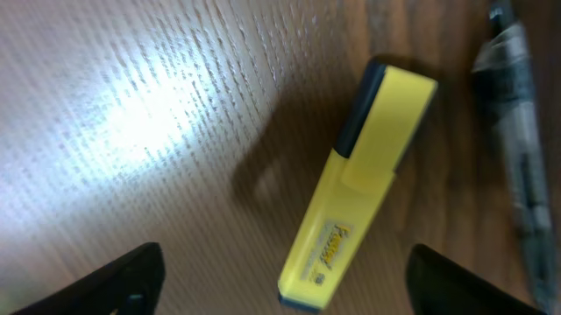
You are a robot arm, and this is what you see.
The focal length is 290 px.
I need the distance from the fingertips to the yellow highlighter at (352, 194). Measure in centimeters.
Around 3.5 centimetres.
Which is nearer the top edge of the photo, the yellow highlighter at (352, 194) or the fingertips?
The yellow highlighter at (352, 194).
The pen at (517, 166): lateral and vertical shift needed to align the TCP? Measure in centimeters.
8.4 centimetres right, then 2.6 centimetres up.
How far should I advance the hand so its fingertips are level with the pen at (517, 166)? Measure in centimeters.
Around 1.8 centimetres.
